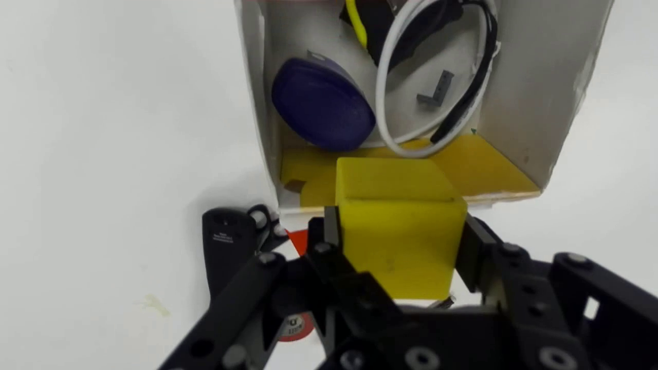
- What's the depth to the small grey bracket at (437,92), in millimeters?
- I'd estimate 284 mm.
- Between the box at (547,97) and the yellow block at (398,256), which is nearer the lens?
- Looks like the yellow block.
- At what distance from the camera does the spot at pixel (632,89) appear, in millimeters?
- That's 302 mm.
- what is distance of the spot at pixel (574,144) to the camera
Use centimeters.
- It's about 32.5 cm away.
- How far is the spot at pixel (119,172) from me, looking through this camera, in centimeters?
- 31.0 cm or so.
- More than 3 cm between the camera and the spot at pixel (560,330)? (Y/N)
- Y
